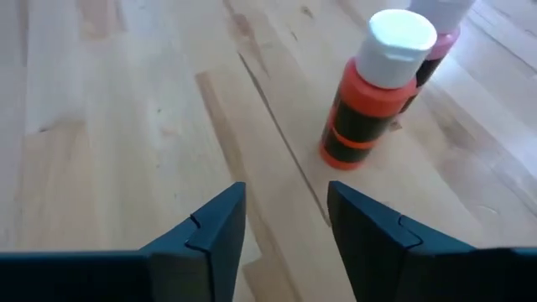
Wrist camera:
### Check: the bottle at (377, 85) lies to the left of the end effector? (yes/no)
No.

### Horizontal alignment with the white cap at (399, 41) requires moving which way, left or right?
Right.

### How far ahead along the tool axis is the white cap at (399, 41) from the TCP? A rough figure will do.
Approximately 17 millimetres.

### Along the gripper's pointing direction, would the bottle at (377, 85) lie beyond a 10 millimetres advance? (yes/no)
Yes.

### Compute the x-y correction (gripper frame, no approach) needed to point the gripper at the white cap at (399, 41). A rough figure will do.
Right by 41 millimetres, then up by 58 millimetres.

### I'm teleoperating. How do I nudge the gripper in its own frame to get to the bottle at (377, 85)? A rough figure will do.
Right by 39 millimetres, then up by 40 millimetres, then forward by 27 millimetres.

